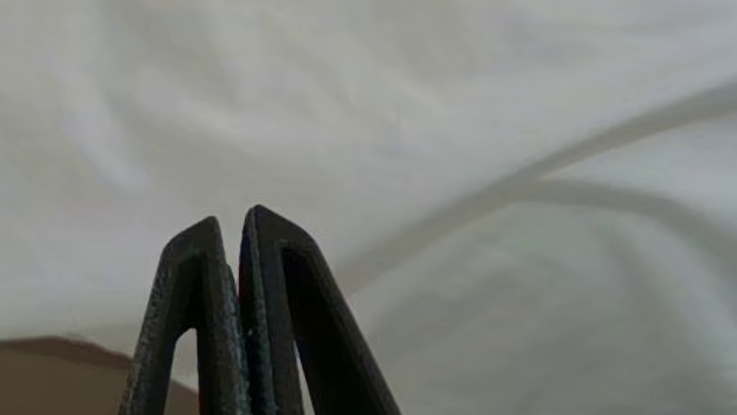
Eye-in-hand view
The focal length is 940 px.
From the camera, how far is the spot at pixel (465,412) (centimeters)? Just the number. 55.9
From the camera, how far is the spot at pixel (85,371) (centimeters)? Just the number. 72.4
From the camera, how far is the spot at pixel (576,288) (centimeters)? Just the number. 51.2
From the camera, how far is the spot at pixel (503,316) (centimeters)? Just the number. 51.8
